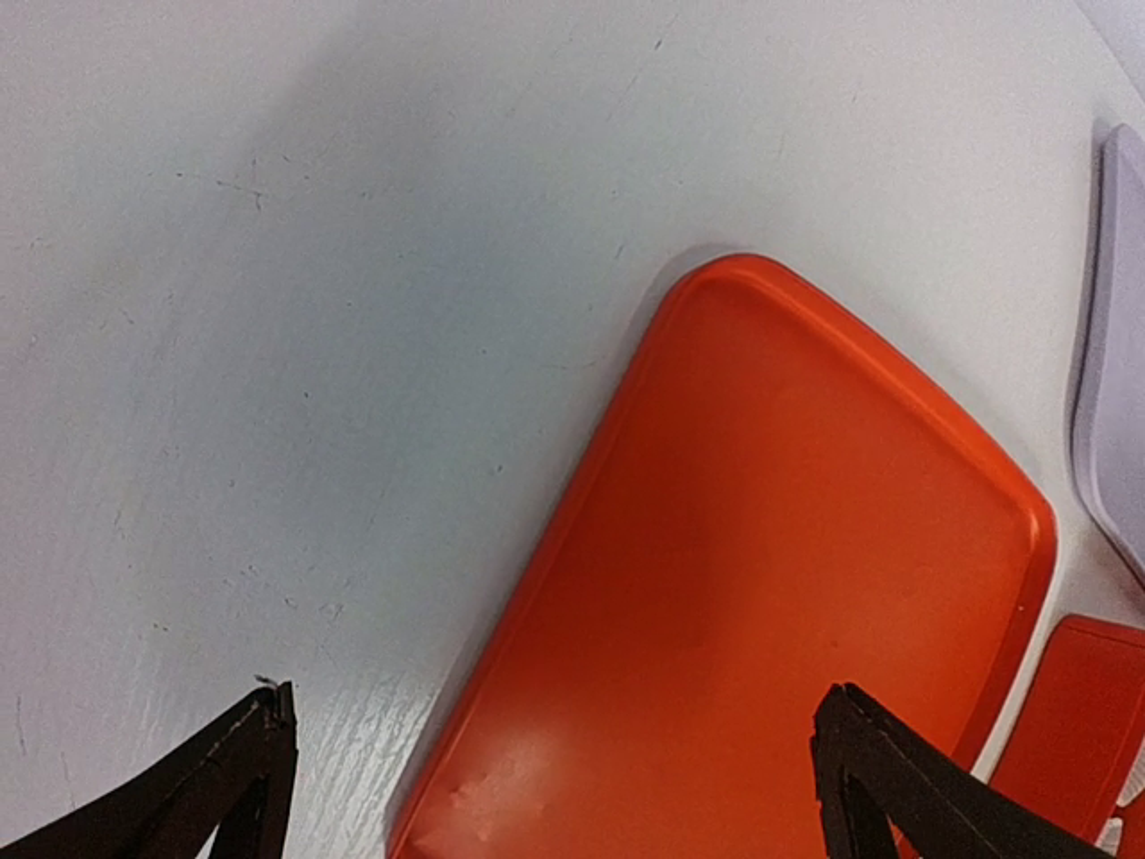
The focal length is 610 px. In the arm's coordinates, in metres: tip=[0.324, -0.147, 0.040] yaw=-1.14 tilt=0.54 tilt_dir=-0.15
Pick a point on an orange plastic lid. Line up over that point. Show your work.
Orange plastic lid: pixel (784, 523)
Going straight down, the gripper lands at: (504, 657)
Offset right in the image ~ 0.072 m
Offset up in the image ~ 0.027 m
Image right, in the arm's axes = (cos(yaw), sin(yaw)) = (cos(-1.14), sin(-1.14)) = (0.418, -0.909)
Image up, in the arm's axes = (-sin(yaw), cos(yaw)) = (0.909, 0.418)
Move = offset right * image right + offset up * image up = 0.072 * (0.418, -0.909) + 0.027 * (0.909, 0.418) = (0.055, -0.054) m
Goal = tip + move = (0.324, -0.147) + (0.055, -0.054) = (0.379, -0.201) m
Distance to move = sqrt(0.055**2 + (-0.054)**2) = 0.077 m
Lined up already (within 0.02 m)? 0.077 >= 0.02, so no
